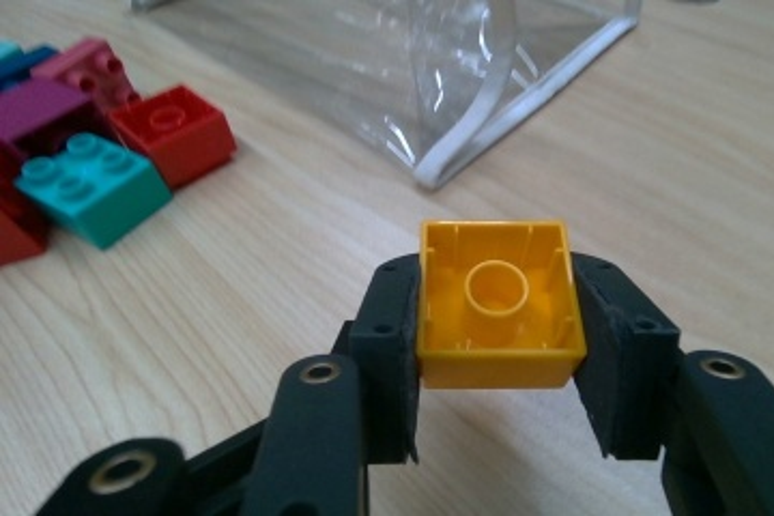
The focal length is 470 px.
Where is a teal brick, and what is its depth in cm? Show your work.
Location: (93, 188)
Opposite edges: (58, 152), (139, 223)
Size in the image = √((139 - 58)² + (223 - 152)²) = 108 px
True size ≈ 3.7 cm
Distance from the camera = focal length × true size / size in the image = 470 × 3.7 / 108 = 16.1 cm
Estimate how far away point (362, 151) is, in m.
0.20
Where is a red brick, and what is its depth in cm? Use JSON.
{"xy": [173, 130], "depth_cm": 17.9}
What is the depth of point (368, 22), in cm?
28.0
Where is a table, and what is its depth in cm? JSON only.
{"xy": [755, 162], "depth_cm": 20.7}
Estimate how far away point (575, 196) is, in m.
0.19
